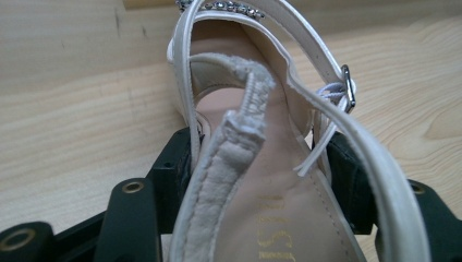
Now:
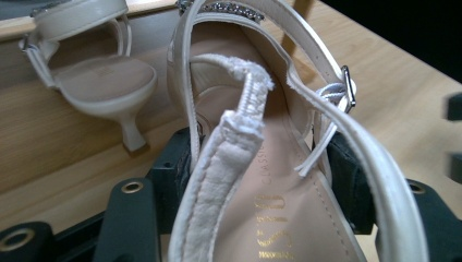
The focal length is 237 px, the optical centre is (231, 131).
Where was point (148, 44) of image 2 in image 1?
out of view
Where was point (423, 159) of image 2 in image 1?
out of view
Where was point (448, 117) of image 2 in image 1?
out of view
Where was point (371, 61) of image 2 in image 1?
out of view
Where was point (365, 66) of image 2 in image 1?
out of view
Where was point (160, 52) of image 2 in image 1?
out of view
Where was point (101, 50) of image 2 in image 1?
out of view
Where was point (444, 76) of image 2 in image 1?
out of view
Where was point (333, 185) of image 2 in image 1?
on the gripper
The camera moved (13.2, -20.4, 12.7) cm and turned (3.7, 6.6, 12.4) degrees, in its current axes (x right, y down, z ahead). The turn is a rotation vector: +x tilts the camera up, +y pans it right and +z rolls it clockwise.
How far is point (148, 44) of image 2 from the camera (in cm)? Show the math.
In image 1: out of view, so can't triangulate
Depth: about 27.9 cm
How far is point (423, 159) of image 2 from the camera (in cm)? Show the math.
In image 1: out of view, so can't triangulate
Depth: about 22.3 cm
